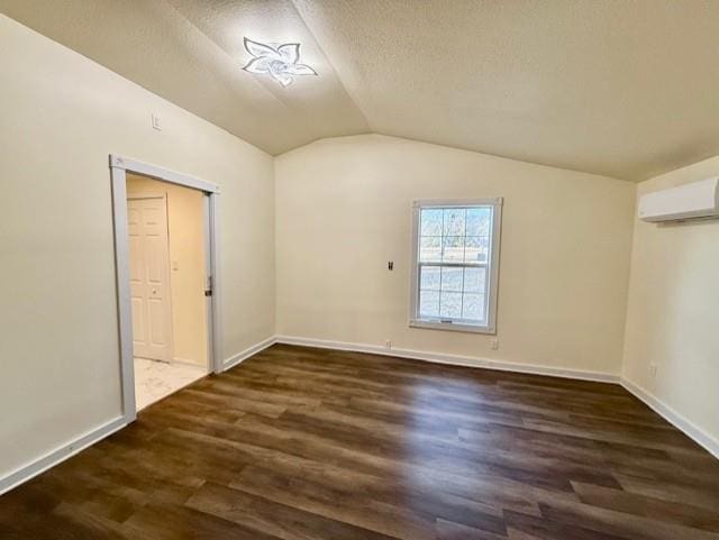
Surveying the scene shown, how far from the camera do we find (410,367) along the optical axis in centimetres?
369

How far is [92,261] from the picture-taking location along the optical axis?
87.0 inches

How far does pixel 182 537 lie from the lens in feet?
5.03

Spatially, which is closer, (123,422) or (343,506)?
(343,506)

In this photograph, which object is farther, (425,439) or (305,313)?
(305,313)

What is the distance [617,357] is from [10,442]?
489cm

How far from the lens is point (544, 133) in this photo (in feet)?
8.60

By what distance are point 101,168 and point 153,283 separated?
1861 mm

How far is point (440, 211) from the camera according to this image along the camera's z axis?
12.4 ft

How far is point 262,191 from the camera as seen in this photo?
4109mm

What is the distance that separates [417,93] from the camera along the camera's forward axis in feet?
8.12

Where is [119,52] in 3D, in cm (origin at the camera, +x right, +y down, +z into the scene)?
(-158, -144, 212)

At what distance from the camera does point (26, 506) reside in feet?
5.56

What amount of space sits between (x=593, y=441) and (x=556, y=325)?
1386 mm

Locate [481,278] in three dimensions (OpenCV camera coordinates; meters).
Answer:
(1.41, 0.10, 3.71)

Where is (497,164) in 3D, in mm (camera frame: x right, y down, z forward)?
(1510, -1159, 3531)

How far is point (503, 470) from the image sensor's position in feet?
6.59

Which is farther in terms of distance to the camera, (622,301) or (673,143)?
(622,301)

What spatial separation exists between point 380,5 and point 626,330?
367cm

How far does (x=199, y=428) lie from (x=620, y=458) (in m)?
2.97

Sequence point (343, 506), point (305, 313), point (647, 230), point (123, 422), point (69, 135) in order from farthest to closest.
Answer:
1. point (305, 313)
2. point (647, 230)
3. point (123, 422)
4. point (69, 135)
5. point (343, 506)

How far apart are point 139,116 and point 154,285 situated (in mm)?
2003

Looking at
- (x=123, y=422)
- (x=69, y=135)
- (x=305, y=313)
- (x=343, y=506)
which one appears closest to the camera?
(x=343, y=506)
